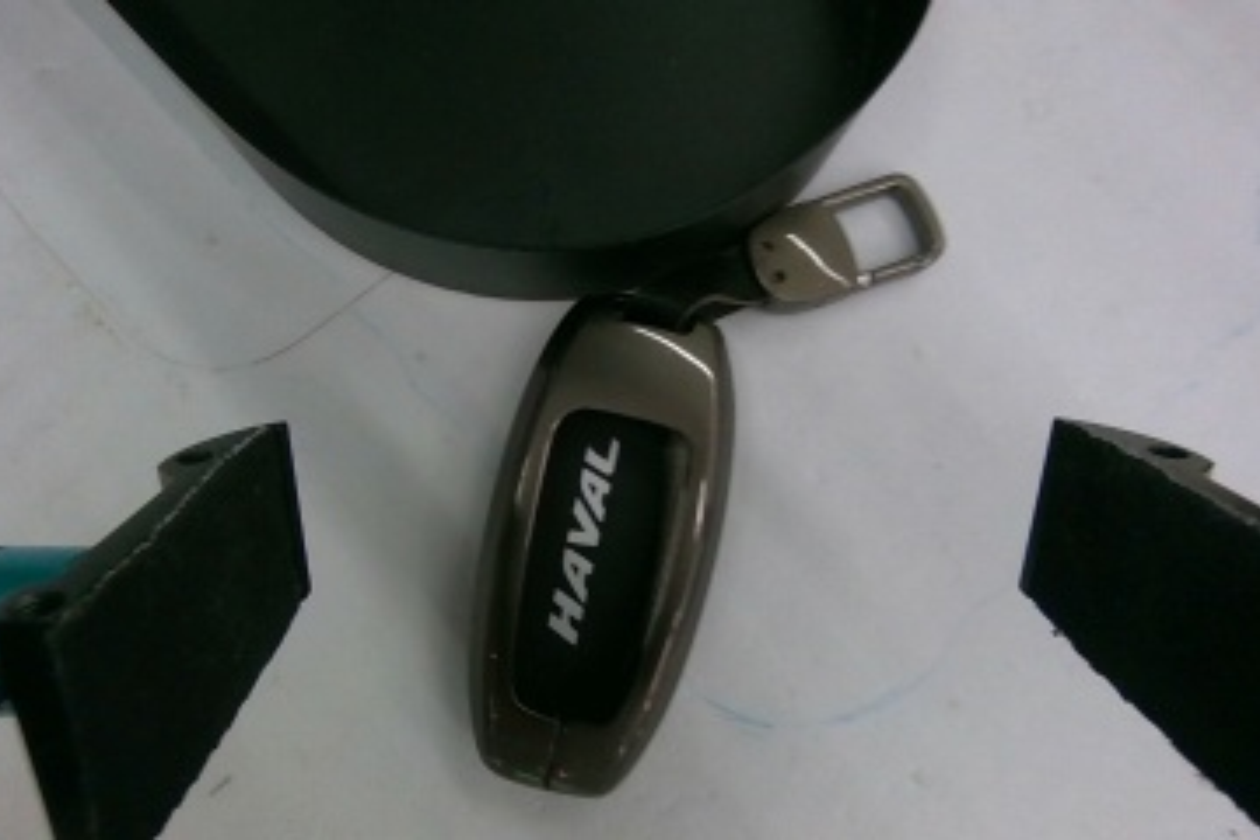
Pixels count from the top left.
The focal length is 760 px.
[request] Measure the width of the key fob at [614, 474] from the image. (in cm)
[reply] Looks like 3.9 cm.
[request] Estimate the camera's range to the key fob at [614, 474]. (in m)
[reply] Approximately 0.139 m.
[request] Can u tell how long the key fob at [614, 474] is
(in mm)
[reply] Roughly 82 mm.
